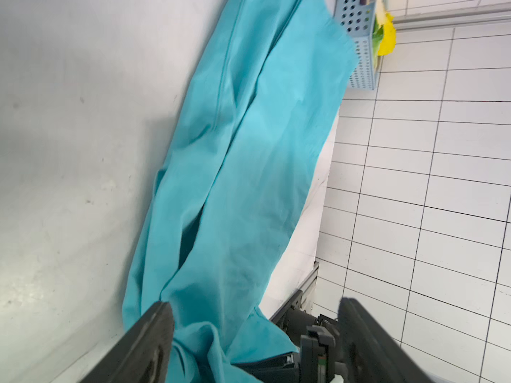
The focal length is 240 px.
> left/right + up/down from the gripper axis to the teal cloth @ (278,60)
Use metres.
0.038 m to the right, 0.070 m up
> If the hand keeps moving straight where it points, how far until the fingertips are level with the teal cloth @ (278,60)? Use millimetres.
223 mm
